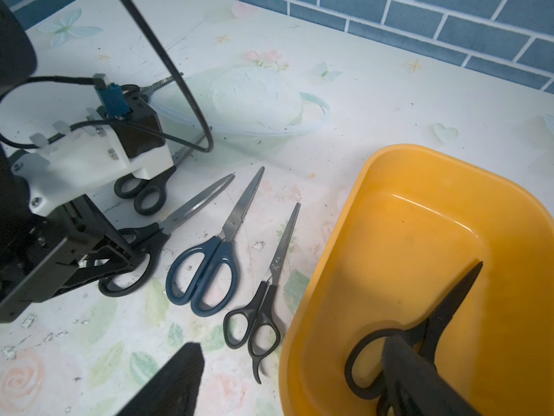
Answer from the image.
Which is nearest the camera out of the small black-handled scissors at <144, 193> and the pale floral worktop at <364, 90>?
the small black-handled scissors
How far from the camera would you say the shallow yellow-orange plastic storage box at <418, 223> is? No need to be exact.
25 cm
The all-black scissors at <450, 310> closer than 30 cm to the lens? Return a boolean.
true
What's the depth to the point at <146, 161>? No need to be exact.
18 cm
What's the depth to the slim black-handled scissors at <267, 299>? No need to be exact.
22 cm
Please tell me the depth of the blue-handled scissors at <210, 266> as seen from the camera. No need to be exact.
24 cm
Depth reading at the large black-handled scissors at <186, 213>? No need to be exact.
27 cm
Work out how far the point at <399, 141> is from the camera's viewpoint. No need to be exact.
31 cm
